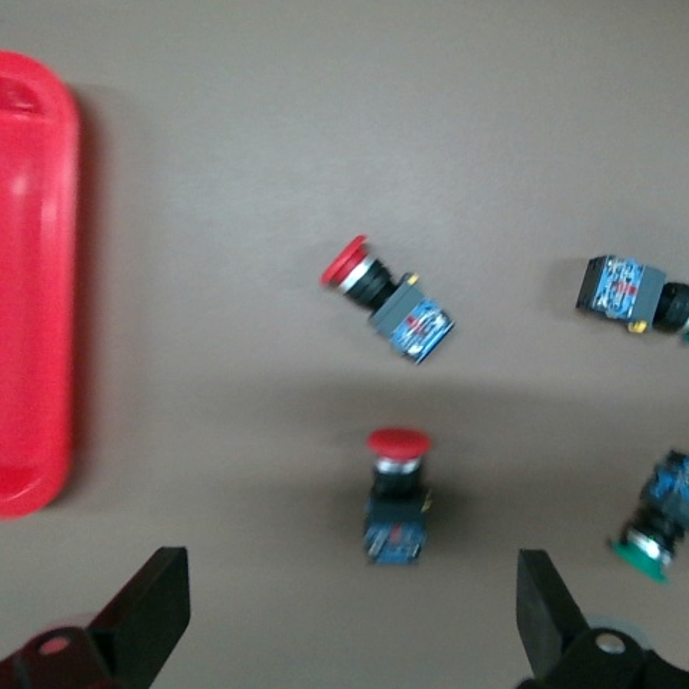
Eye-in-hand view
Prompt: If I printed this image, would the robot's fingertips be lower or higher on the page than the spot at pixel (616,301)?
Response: lower

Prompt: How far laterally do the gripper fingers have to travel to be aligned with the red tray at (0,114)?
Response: 8.7 in left

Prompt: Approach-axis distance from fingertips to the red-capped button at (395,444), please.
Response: around 6.6 in

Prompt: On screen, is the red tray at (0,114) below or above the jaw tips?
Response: above

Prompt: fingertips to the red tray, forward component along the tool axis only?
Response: around 7.1 in

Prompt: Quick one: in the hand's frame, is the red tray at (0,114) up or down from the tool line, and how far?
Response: 7.4 in up

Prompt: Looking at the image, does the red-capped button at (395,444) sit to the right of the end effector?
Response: yes

